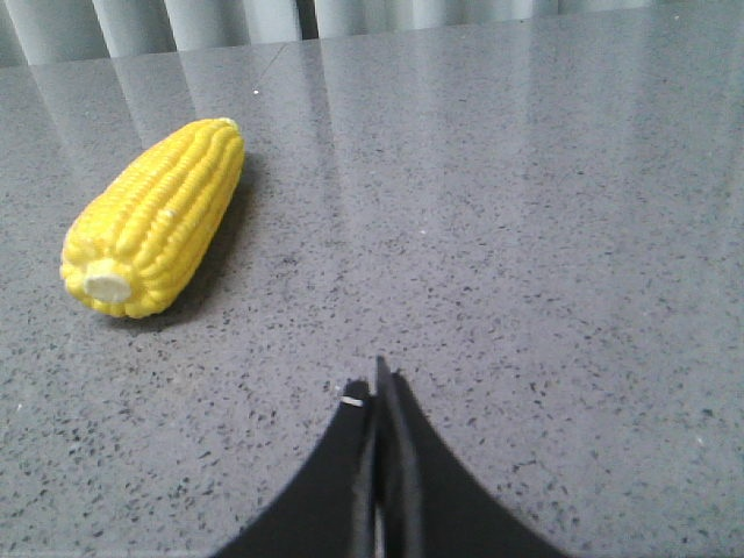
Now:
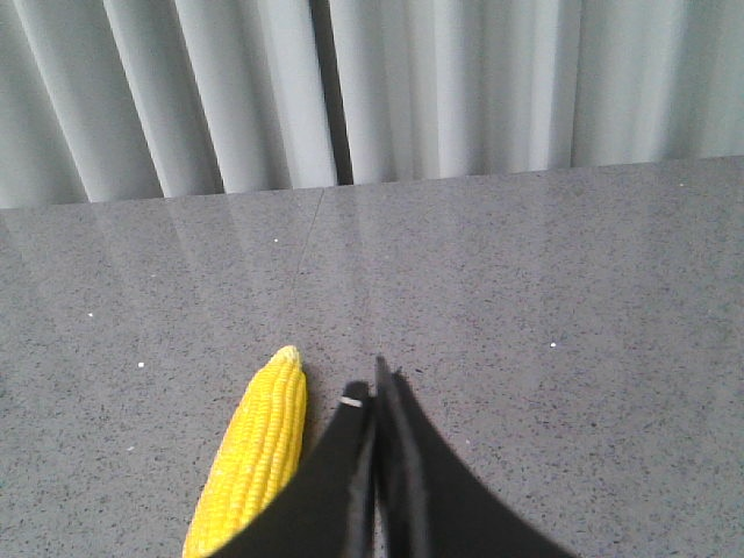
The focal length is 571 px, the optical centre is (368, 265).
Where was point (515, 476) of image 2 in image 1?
[489, 212]
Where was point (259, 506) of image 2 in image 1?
[163, 202]
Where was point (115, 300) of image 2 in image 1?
[39, 124]
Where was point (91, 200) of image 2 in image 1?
[30, 63]
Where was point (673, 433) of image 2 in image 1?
[678, 171]
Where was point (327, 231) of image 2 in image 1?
[286, 69]
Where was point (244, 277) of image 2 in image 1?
[189, 102]
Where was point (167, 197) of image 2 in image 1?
[114, 56]
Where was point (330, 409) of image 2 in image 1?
[274, 182]
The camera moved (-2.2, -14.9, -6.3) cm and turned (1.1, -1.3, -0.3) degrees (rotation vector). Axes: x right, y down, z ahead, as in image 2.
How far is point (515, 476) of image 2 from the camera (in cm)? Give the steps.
Same point in image 1: (489, 212)
Lens distortion: small
With the camera's turn undone = (489, 212) rotated by (-1.1, 1.3, 0.3) degrees = (503, 223)
Shift in y = 223 - 476 = -253 px
Pixels from centre = 223 - 265 = -42 px
Depth = (focal length * move down - pixels from centre * move ahead) / shift = (571 * (-14.9) - (-42) * (-6.3)) / (-253) = (-8507.9 - 264.6) / (-253) = -8772.5 / (-253) = 34.7 cm
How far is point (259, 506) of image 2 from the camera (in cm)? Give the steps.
Same point in image 1: (163, 202)
Lens distortion: small
With the camera's turn undone = (163, 202) rotated by (-1.1, 1.3, 0.3) degrees = (178, 212)
Shift in y = 212 - 506 = -294 px
Pixels from centre = 212 - 265 = -53 px
Depth = (focal length * move down - pixels from centre * move ahead) / shift = (571 * (-14.9) - (-53) * (-6.3)) / (-294) = (-8507.9 - 333.9) / (-294) = -8841.8 / (-294) = 30.1 cm
